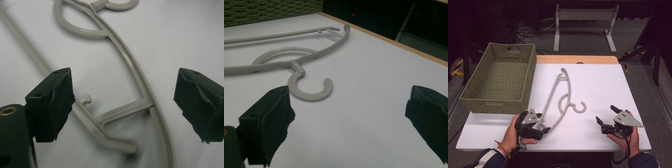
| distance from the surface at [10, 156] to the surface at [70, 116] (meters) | 0.100 |
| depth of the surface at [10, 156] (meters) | 0.050 |
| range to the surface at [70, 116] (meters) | 0.150 |
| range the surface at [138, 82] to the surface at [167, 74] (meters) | 0.035 |
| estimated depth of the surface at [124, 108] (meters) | 0.151 |
